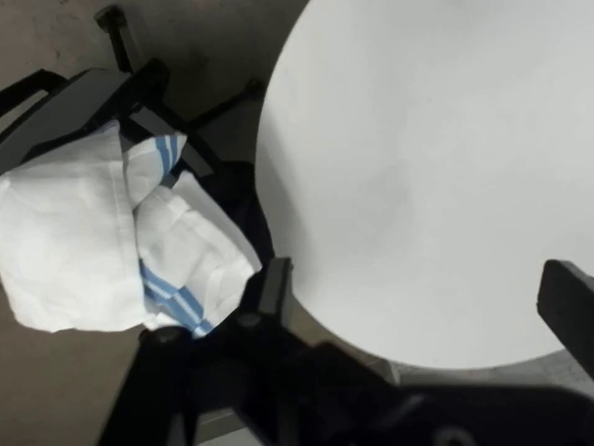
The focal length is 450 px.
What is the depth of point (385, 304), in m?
0.867
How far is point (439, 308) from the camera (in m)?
0.889
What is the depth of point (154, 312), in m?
0.409
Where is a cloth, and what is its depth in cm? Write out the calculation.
Pixel: (109, 267)
Endpoints: (8, 296), (213, 203)
Size in the image = √((213 - 8)² + (296 - 203)²) = 225 px
Actual size ≈ 21.0 cm
Depth = focal length × actual size / size in the image = 450 × 21.0 / 225 = 42.0 cm
